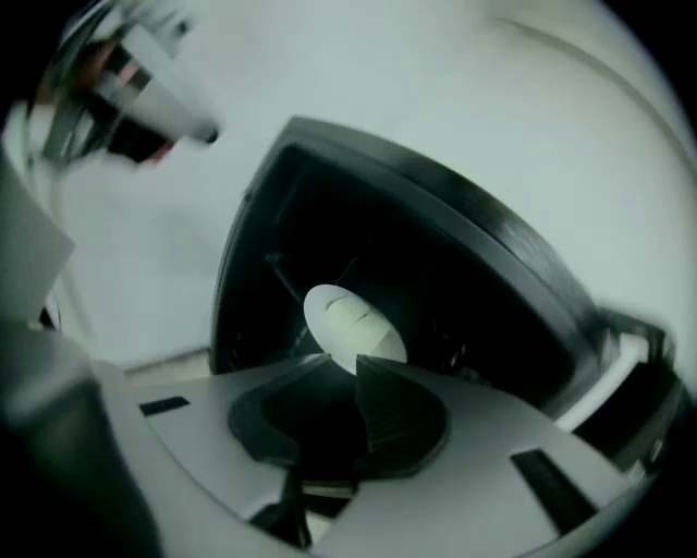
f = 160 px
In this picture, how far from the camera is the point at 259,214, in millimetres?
182 mm

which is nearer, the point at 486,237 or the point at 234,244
the point at 486,237

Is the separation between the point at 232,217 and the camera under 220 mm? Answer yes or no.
no

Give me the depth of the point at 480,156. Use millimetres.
375 mm

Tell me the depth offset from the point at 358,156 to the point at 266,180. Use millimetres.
60 mm

